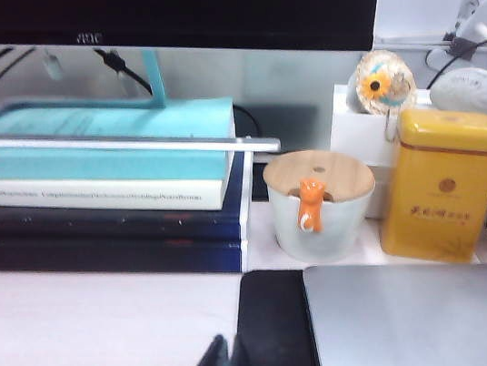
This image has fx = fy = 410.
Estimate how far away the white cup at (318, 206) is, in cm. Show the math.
True size ≈ 8.5 cm
Opposite edges: (272, 206), (367, 206)
Size in pixels = 367 - 272 = 95 px
Depth = focal length × true size / size in pixels = 410 × 8.5 / 95 = 36.7 cm
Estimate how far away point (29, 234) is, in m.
0.364
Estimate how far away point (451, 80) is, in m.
0.423
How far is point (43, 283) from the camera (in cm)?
35.4
